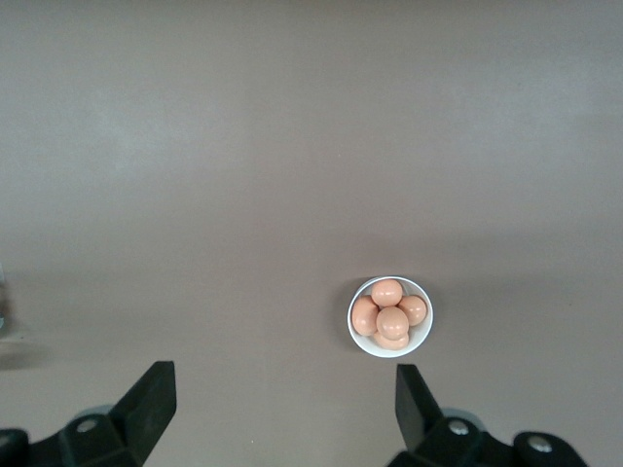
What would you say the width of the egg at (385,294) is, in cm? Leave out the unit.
4.3

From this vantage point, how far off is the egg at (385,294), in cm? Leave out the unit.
50.8

